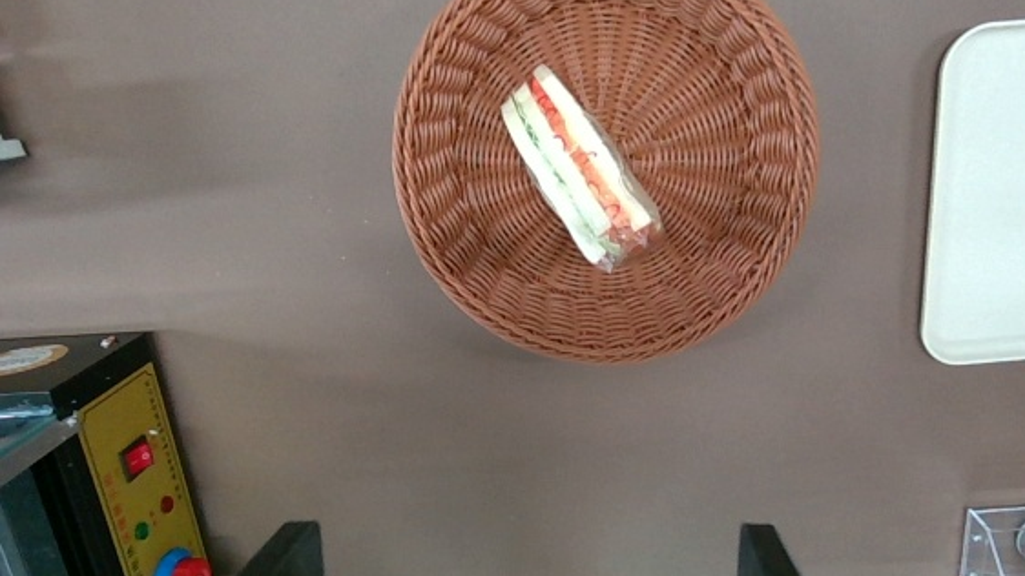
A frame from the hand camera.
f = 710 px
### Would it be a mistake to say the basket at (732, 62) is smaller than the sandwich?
yes

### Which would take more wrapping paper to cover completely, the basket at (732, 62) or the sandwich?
the basket

